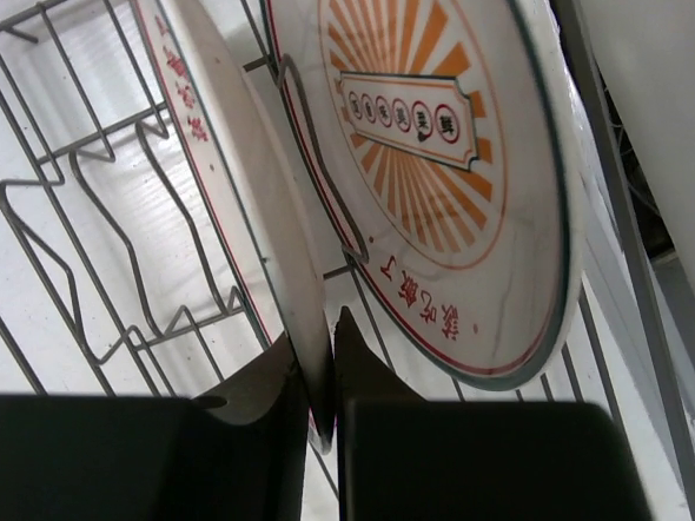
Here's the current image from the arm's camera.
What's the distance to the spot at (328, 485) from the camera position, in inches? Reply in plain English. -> The spot at (328, 485) is at a depth of 11.8 inches.
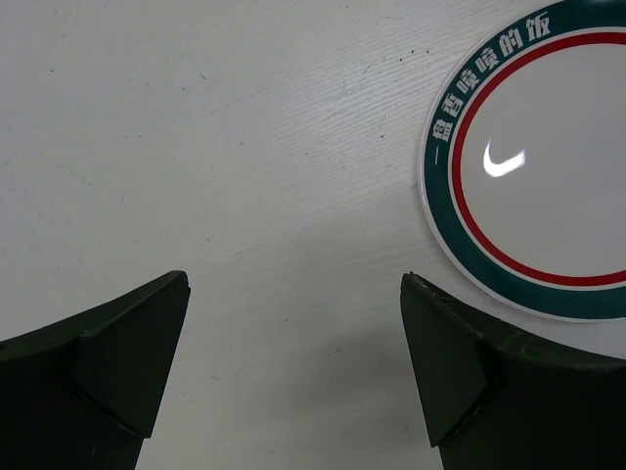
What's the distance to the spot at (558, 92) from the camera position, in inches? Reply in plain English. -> The spot at (558, 92) is at a depth of 8.6 inches.
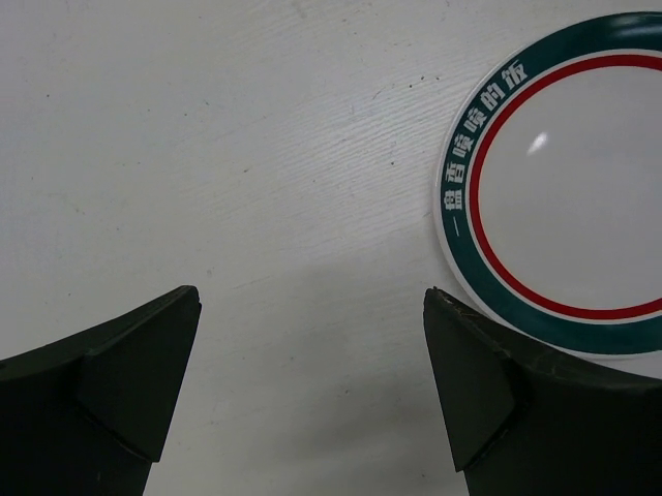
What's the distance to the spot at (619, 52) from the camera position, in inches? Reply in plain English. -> The spot at (619, 52) is at a depth of 8.5 inches.
